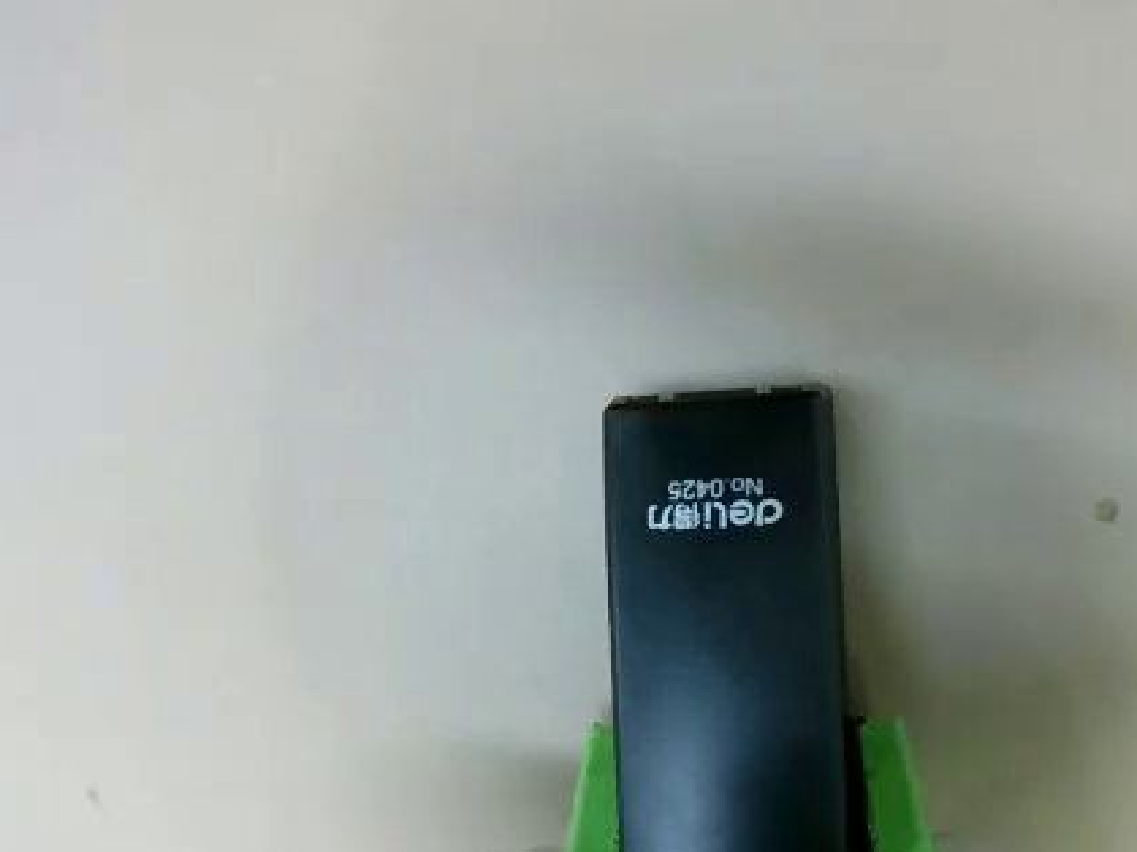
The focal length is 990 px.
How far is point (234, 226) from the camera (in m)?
0.15
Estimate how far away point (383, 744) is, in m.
0.16
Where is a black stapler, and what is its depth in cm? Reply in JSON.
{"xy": [731, 657], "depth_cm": 11.9}
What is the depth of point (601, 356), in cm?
15.1
